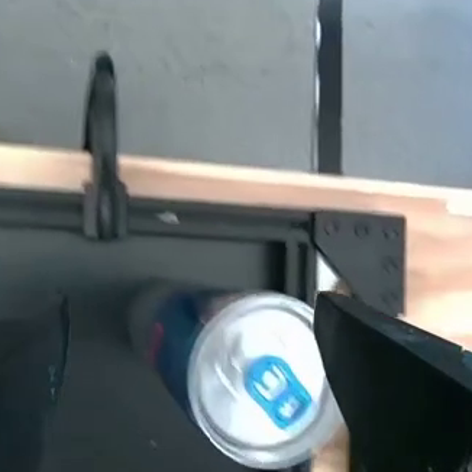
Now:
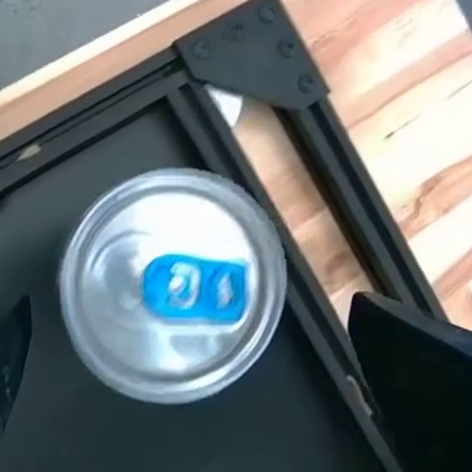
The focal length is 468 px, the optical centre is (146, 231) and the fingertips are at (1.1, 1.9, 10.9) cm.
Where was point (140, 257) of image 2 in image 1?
[255, 345]
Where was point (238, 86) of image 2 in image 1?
[340, 268]
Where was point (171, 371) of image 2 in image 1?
[231, 436]
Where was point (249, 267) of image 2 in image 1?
[315, 403]
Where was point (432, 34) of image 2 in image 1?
out of view
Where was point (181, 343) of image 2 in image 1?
[247, 420]
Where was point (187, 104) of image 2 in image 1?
[297, 257]
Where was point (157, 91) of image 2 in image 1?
[280, 234]
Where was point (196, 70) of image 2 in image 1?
[319, 238]
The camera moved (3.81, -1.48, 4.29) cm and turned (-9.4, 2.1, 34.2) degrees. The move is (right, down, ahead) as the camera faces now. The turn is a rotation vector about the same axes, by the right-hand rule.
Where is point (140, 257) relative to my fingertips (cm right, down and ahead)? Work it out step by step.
In image 1: (255, 345)
Lens distortion: small
Without the rotation = (255, 345) rotated by (9.4, -2.1, -34.2) degrees = (259, 196)
Disparity in x = 259 − 140 = 119 px
Pixels from centre = 259 − 146 = 113 px
Depth = (focal length × move right − pixels from centre × move ahead) ÷ disparity = (468 × 3.81 − 113 × 4.29) ÷ 119 = (1783.08 − 484.77) ÷ 119 = 1298.31 ÷ 119 = 10.9 cm
Right of the camera = (x − centre x) × depth ÷ focal length = (140 − 146) × 10.9 ÷ 468 = -0.1 cm
Down from the camera = (y − centre y) × depth ÷ focal length = (257 − 231) × 10.9 ÷ 468 = 0.6 cm
Offset = (right, down, depth) − fingertips = (-0.1, 0.6, 10.9) − (1.1, 1.9, 10.9) = (-1.2, -1.3, 0.0) cm
Between the fingers? maybe
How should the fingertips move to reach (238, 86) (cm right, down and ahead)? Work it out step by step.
In image 1: (340, 268)
Lens distortion: small
Without the rotation = (340, 268) rotated by (9.4, -2.1, -34.2) degrees = (290, 84)
Disparity in x = 290 − 238 = 52 px
Pixels from centre = 290 − 146 = 144 px
Depth = (focal length × move right − pixels from centre × move ahead) ÷ disparity = (468 × 3.81 − 144 × 4.29) ÷ 52 = (1783.08 − 617.76) ÷ 52 = 1165.32 ÷ 52 = 22.4 cm
Right of the camera = (x − centre x) × depth ÷ focal length = (238 − 146) × 22.4 ÷ 468 = 4.4 cm
Down from the camera = (y − centre y) × depth ÷ focal length = (86 − 231) × 22.4 ÷ 468 = -6.9 cm
Offset = (right, down, depth) − fingertips = (4.4, -6.9, 22.4) − (1.1, 1.9, 10.9) = (3.3, -8.8, 11.5) cm
Between the fingers? no
